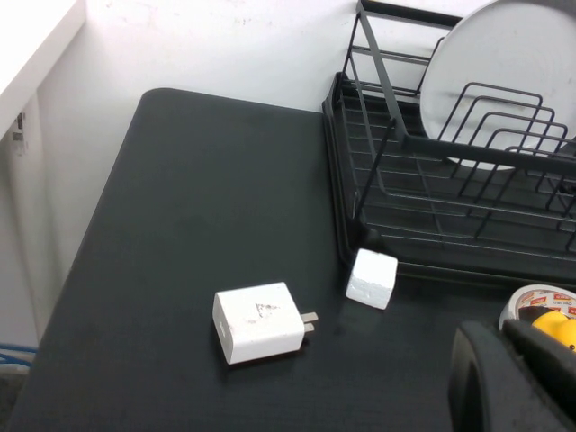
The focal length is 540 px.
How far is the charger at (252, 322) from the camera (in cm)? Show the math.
Actual size ≈ 6.1 cm
Edges: (216, 330), (299, 312)
Apparent size = √((299 − 216)² + (330 − 312)²) = 85 px
Depth = focal length × actual size ÷ apparent size = 540 × 6.1 ÷ 85 = 38.8 cm
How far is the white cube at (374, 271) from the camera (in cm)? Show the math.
Actual size ≈ 4.1 cm
Edges: (365, 303), (380, 254)
Apparent size = √((380 − 365)² + (303 − 254)²) = 51 px
Depth = focal length × actual size ÷ apparent size = 540 × 4.1 ÷ 51 = 43.4 cm
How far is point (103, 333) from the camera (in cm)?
38.0
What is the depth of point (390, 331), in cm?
42.5
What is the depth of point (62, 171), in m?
0.81
